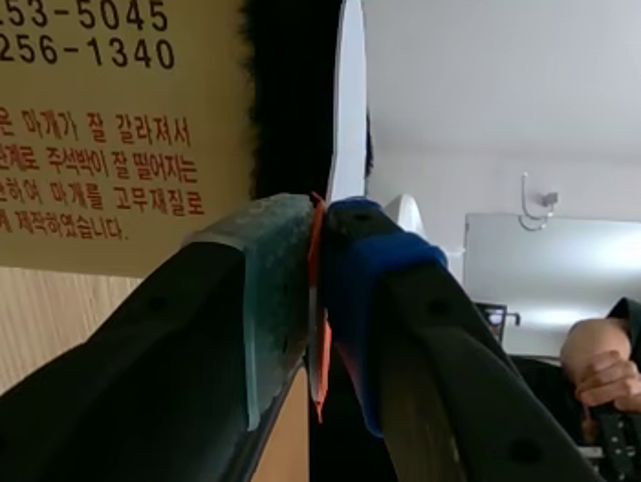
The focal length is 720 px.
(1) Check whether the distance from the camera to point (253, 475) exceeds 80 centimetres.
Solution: no
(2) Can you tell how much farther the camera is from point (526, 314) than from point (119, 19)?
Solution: approx. 254.6 centimetres
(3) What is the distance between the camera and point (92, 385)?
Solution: approx. 7.4 centimetres
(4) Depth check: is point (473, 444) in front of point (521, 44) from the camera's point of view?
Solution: yes
